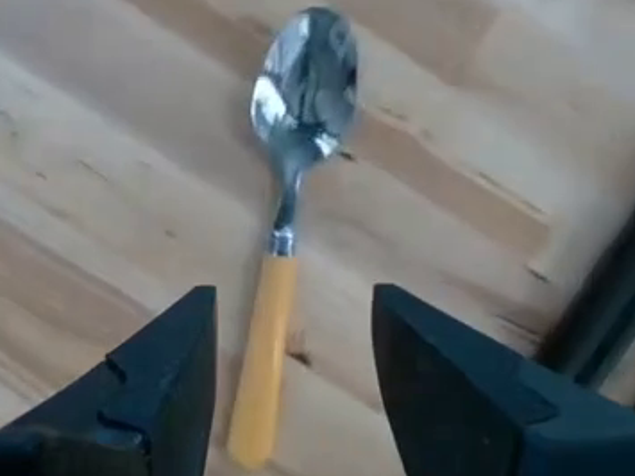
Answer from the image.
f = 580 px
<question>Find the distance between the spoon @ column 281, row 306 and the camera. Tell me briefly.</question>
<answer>The z-distance from the camera to the spoon @ column 281, row 306 is 9.7 inches.</answer>
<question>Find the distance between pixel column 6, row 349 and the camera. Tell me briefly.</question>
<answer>The z-distance from the camera to pixel column 6, row 349 is 9.1 inches.</answer>
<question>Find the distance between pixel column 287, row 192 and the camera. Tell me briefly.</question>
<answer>The z-distance from the camera to pixel column 287, row 192 is 9.5 inches.</answer>
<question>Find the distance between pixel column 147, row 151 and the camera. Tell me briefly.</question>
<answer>The z-distance from the camera to pixel column 147, row 151 is 9.1 inches.</answer>
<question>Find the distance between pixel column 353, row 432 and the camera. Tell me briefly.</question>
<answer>The z-distance from the camera to pixel column 353, row 432 is 10.5 inches.</answer>
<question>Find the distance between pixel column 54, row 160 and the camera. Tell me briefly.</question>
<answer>The z-distance from the camera to pixel column 54, row 160 is 8.8 inches.</answer>
